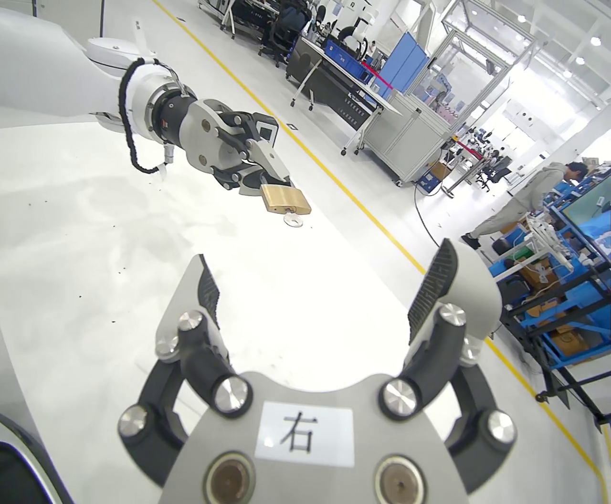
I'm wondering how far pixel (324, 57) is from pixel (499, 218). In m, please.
2.83
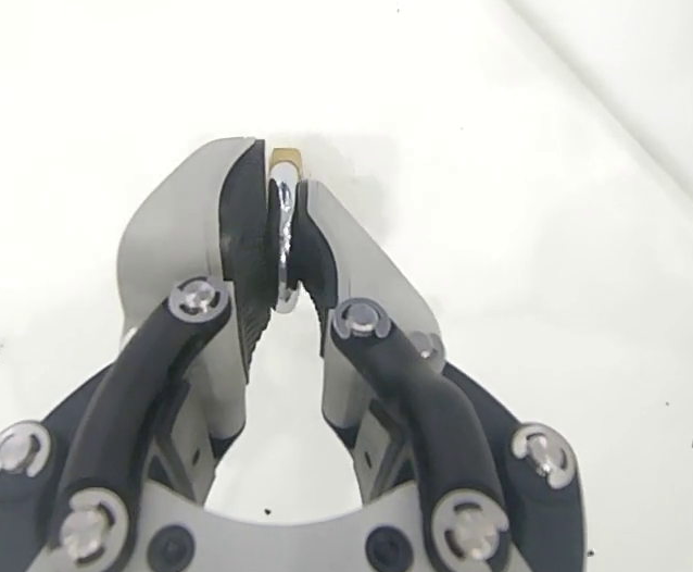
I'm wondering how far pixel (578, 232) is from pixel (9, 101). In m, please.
0.20
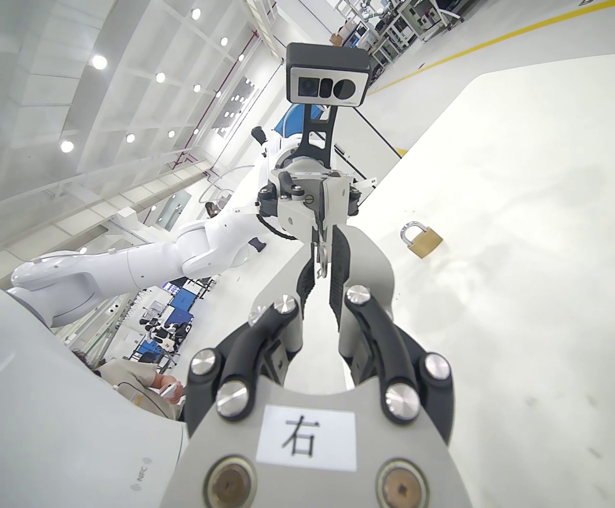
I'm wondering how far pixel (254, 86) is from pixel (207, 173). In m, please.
2.59
